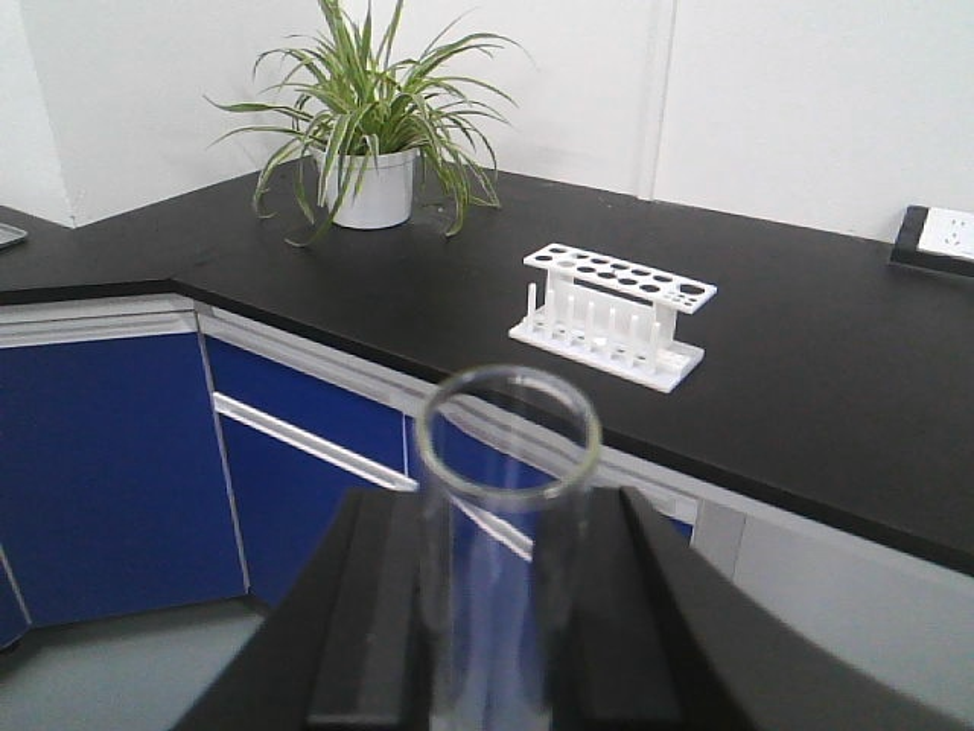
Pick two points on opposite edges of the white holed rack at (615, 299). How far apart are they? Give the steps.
True size: about 13.2 cm
Edge pixels: (596, 367), (626, 262)
Size in pixels = sqrt((626 - 596)^2 + (367 - 262)^2) = 109 px
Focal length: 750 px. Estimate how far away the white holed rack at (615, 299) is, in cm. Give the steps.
Distance from the camera = focal length * true size / size in pixels = 750 * 13.2 / 109 = 90.8 cm
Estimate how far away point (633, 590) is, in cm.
9.5
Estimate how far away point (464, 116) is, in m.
1.56
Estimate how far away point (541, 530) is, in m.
0.09
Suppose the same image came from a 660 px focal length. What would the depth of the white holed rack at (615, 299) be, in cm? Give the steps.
Distance from the camera = focal length * true size / size in pixels = 660 * 13.2 / 109 = 79.9 cm
